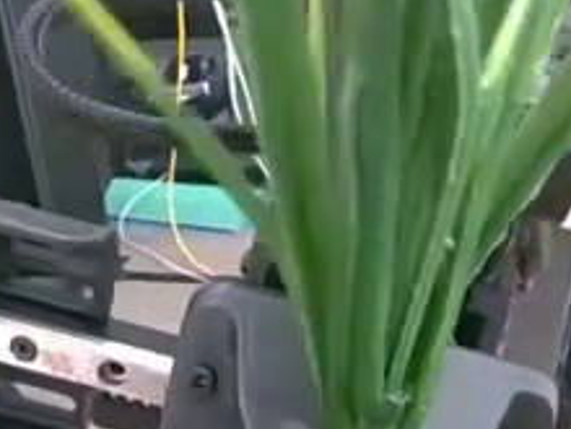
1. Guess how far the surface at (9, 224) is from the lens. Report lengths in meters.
approximately 0.192 meters
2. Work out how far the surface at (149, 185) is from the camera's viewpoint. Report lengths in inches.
approximately 144.8 inches
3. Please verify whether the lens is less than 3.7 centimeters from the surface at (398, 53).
no
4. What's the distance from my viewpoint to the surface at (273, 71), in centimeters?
approximately 8.7 centimeters
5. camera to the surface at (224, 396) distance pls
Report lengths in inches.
approximately 6.0 inches
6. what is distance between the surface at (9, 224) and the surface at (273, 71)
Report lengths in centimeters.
approximately 12.3 centimeters
